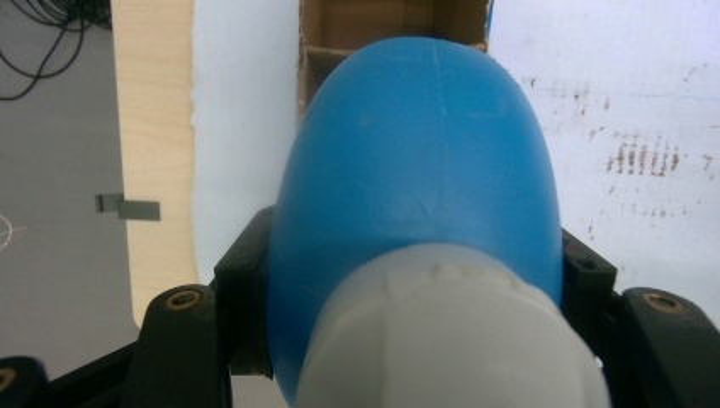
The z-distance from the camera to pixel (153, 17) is 36 centimeters.
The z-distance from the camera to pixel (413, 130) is 7 centimeters.
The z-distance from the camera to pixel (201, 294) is 7 centimeters.
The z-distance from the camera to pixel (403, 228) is 7 centimeters.
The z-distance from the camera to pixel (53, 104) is 103 centimeters.
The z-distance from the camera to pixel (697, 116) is 37 centimeters.
